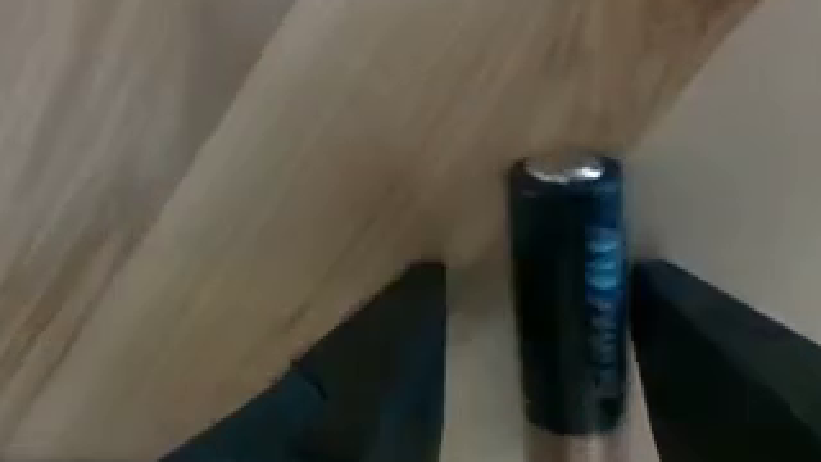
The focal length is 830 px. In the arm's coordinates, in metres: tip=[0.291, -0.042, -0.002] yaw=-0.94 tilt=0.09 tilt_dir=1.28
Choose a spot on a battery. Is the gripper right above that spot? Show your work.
Battery: at (568, 222)
Spot straight below the gripper: (546, 298)
Error right in the image: about 0.001 m
Error up in the image: about 0.014 m
Image right, in the arm's axes = (cos(yaw), sin(yaw)) = (cos(-0.94), sin(-0.94)) = (0.590, -0.808)
Image up, in the arm's axes = (-sin(yaw), cos(yaw)) = (0.808, 0.590)
Move = error right * image right + error up * image up = 0.001 * (0.590, -0.808) + 0.014 * (0.808, 0.590) = (0.012, 0.007) m
Goal = tip + move = (0.291, -0.042) + (0.012, 0.007) = (0.303, -0.035) m
Distance to move = sqrt(0.012^2 + 0.007^2) = 0.014 m
Lined up (within 0.02 m)? 0.014 < 0.02, so yes
